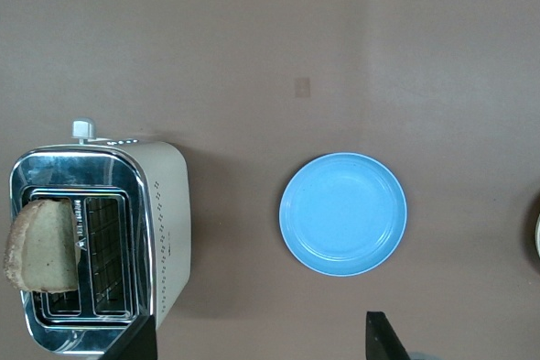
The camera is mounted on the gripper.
Determine how far the end effector tips are from the slice at 41,260. (in cm) Number only.
31.8

my fingertips and the toaster, less than 60 cm apart?
yes

I need to line up with the plate at 342,212. How far sideways? (in cm) Number only. Positive means right.
+10.0

How far does the hand have to reach forward to get level with the plate at 342,212? (in cm) Number only.
40.2

